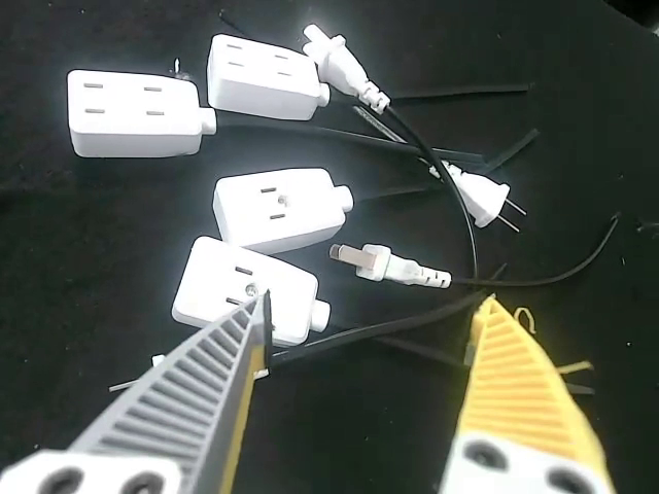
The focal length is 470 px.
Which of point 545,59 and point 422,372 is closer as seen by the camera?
point 422,372

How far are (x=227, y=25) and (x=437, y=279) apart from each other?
0.534 feet

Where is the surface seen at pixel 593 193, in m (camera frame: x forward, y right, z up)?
(0.261, 0.153, 0.025)

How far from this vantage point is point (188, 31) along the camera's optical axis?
9.07 inches

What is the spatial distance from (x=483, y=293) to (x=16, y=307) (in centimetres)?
18.7

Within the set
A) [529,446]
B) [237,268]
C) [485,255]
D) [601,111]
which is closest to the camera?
[529,446]

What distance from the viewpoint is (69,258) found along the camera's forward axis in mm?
178

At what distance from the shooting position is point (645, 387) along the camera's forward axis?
22.1cm

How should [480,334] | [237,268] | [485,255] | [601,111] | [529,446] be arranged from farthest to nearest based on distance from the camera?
[601,111] → [485,255] → [237,268] → [480,334] → [529,446]

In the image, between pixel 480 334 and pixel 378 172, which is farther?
pixel 378 172

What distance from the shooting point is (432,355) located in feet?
0.632

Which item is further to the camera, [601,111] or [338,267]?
[601,111]

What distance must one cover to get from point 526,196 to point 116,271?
7.95 inches

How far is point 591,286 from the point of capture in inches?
9.27

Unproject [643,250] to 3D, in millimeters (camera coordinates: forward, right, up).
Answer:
(254, 176, -6)

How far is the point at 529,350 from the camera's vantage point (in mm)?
102

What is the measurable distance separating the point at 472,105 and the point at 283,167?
120 mm

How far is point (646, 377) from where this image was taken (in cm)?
22.3

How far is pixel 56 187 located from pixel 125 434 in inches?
5.51

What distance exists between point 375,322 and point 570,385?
0.095 m

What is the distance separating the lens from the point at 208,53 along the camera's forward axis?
22.8 centimetres

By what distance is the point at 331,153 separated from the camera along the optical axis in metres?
0.225

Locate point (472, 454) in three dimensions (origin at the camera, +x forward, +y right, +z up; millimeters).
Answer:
(76, 25, -35)
